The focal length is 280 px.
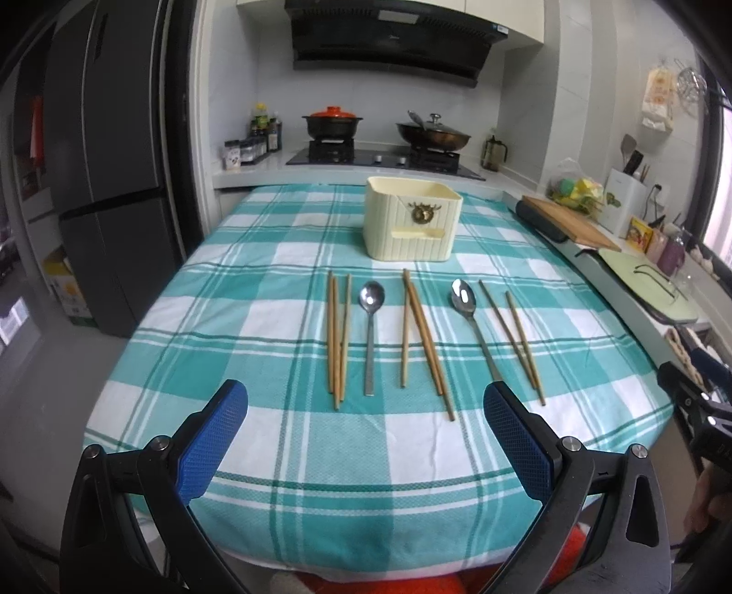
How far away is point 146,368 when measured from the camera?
26.5cm

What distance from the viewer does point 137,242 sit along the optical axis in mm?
840

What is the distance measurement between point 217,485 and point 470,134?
1640 millimetres

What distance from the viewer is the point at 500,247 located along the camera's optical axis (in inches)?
23.39

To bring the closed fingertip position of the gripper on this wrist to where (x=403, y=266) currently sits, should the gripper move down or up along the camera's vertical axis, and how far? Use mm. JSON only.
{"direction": "up", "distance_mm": 99}

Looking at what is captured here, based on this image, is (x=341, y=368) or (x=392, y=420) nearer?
(x=392, y=420)

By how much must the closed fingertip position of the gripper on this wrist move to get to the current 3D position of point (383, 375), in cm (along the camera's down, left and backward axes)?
(4.5, -2.2, -17.0)

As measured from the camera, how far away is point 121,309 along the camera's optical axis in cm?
104.1

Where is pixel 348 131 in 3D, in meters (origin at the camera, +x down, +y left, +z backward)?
(-0.682, 0.061, -0.979)

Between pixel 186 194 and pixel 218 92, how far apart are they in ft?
1.28

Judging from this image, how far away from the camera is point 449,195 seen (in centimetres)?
49.8

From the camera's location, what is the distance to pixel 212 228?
86.1 centimetres

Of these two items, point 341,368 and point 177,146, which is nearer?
point 341,368

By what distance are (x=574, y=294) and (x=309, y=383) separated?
1.754ft

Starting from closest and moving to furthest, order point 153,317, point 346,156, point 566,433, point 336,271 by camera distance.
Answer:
point 566,433 < point 153,317 < point 336,271 < point 346,156

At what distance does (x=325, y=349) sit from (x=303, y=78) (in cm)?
137.1

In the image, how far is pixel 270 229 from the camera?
58.5 cm

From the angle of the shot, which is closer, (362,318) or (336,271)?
(362,318)

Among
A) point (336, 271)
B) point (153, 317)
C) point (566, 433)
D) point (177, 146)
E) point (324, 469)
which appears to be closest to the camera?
point (324, 469)

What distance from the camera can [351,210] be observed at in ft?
2.27

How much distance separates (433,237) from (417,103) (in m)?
1.11

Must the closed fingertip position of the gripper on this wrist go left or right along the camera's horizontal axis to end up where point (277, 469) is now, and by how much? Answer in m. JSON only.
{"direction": "left", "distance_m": 0.073}

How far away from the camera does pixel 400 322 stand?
0.37 meters

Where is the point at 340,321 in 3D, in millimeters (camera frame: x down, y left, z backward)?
(25, 30, -365)

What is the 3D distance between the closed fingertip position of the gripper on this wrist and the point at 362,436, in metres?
0.14

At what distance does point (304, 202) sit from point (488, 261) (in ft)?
1.63

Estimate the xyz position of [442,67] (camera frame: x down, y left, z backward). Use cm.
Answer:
(-110.0, -36.7, -94.0)
